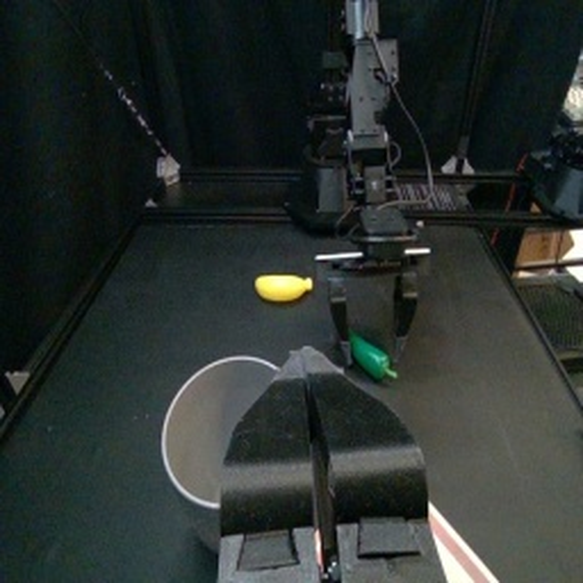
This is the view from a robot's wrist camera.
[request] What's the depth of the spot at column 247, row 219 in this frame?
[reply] 85.3 cm.
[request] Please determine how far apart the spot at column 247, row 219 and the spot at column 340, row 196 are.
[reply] 22.4 cm.
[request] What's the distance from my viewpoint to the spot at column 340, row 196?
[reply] 80.8 cm.
